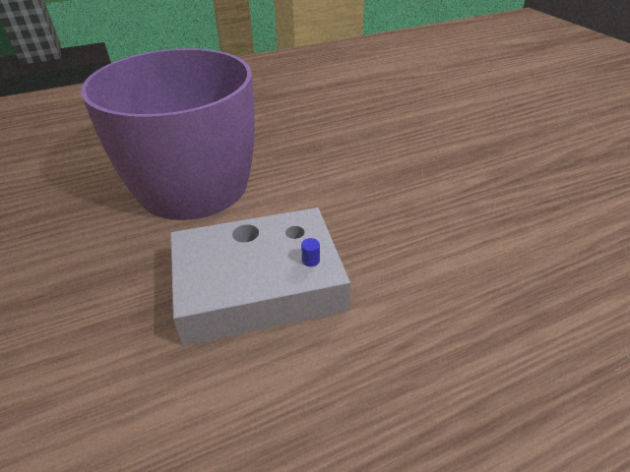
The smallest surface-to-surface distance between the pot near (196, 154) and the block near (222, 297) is 38 mm.
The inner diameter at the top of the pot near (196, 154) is 121 mm.
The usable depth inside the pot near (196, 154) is 94 mm.
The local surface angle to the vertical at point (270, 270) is 90 deg.
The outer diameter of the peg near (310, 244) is 12 mm.
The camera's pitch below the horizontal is 42 deg.
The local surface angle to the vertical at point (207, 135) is 2 deg.
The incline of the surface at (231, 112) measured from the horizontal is 89 deg.
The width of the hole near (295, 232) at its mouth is 14 mm.
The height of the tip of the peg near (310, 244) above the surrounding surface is 15 mm.
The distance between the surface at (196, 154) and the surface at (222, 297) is 114 mm.
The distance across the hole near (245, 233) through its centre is 19 mm.
